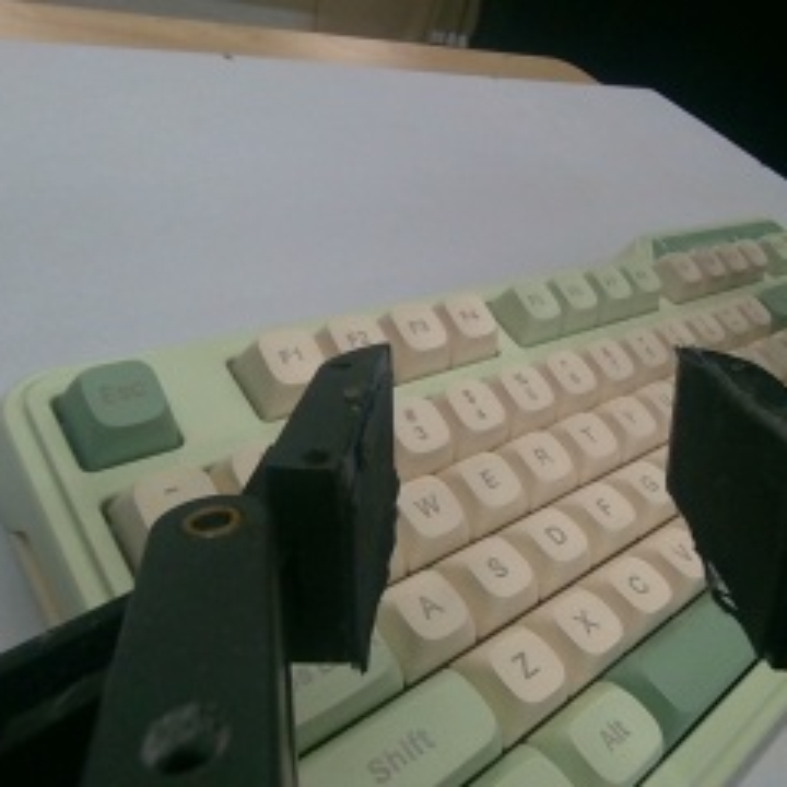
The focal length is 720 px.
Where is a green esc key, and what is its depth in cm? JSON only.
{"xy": [113, 408], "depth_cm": 13.5}
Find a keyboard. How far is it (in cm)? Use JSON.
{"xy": [565, 670], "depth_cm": 13.6}
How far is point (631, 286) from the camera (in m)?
0.250
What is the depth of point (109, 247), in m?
0.228
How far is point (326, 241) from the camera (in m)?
0.274
